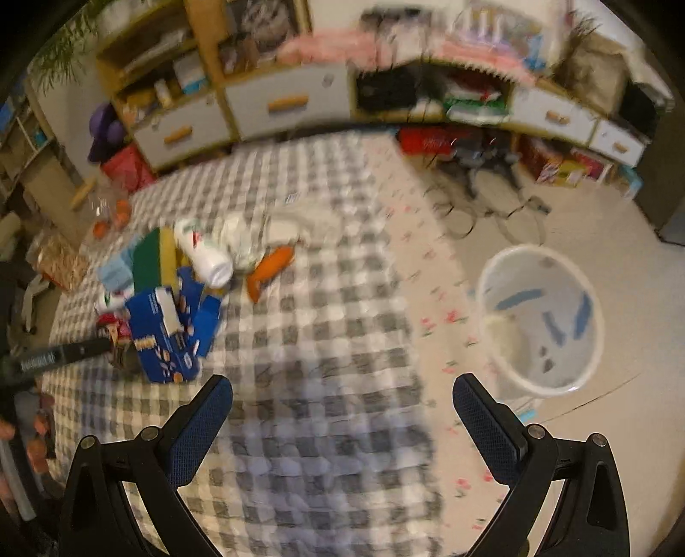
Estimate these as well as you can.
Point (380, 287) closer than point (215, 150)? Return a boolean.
true
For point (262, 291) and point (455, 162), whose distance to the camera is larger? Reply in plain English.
Between point (262, 291) and point (455, 162), the greater distance from the camera belongs to point (455, 162).
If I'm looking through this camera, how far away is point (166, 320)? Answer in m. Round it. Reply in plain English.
Looking through the camera, point (166, 320) is about 0.20 meters away.
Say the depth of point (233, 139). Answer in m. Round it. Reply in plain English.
From where the picture was taken, point (233, 139) is about 0.70 meters away.
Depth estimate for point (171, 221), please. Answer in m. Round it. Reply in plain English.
Along the camera's viewing axis, point (171, 221) is 0.35 meters out.
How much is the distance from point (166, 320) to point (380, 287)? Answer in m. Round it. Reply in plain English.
Measured point to point, point (166, 320) and point (380, 287) are 0.20 meters apart.
